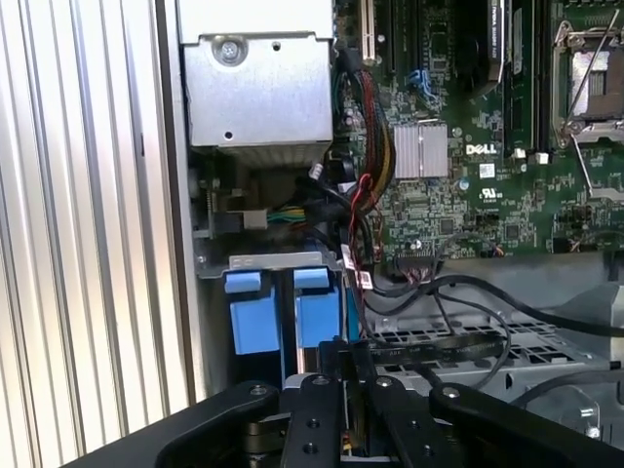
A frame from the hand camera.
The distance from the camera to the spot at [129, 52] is 0.31 metres.
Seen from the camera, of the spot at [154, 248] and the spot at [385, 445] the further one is the spot at [154, 248].
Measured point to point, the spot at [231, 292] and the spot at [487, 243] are 0.24 metres apart.
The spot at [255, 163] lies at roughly 0.25 metres from the camera.
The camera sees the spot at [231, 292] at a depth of 0.18 metres.
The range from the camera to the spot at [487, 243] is 0.33 metres.
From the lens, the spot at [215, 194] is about 0.20 metres away.
